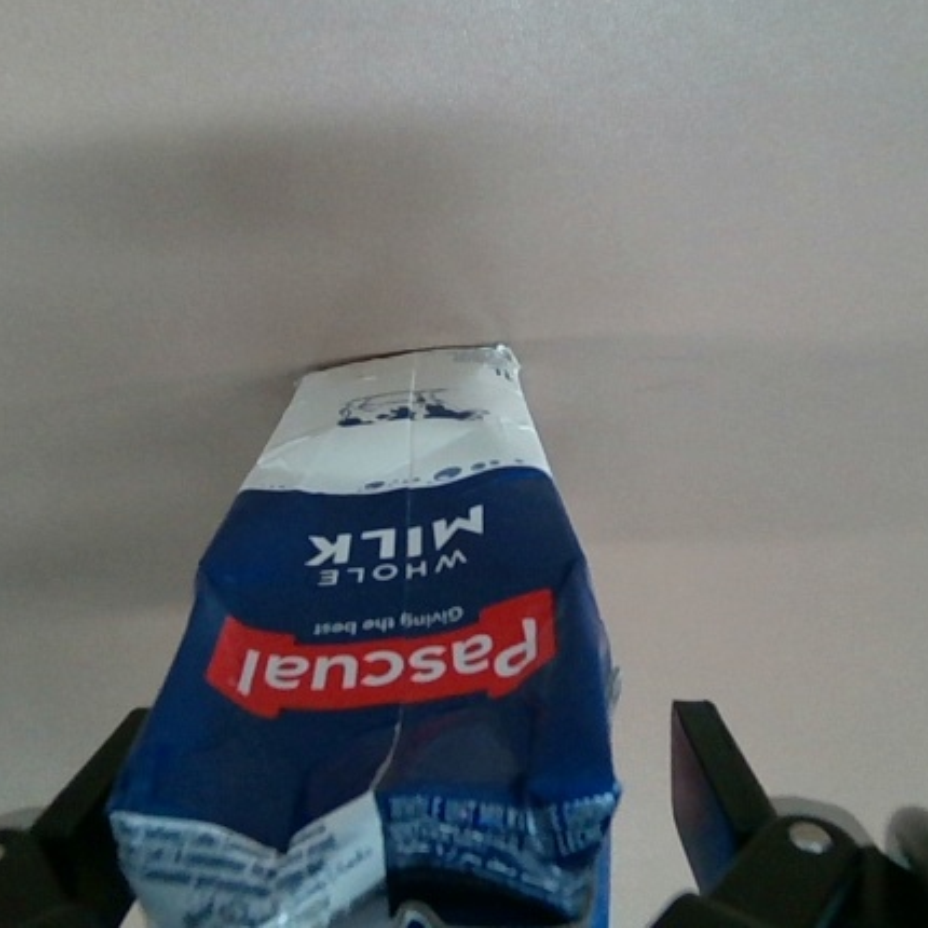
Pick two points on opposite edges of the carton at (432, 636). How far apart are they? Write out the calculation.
Physical size ≈ 6.7 cm
Endpoints: (184, 636), (605, 636)
Size in the image = 605 - 184 = 421 px
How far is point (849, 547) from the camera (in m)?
0.32
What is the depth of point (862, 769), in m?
0.37
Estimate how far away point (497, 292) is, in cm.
27.5
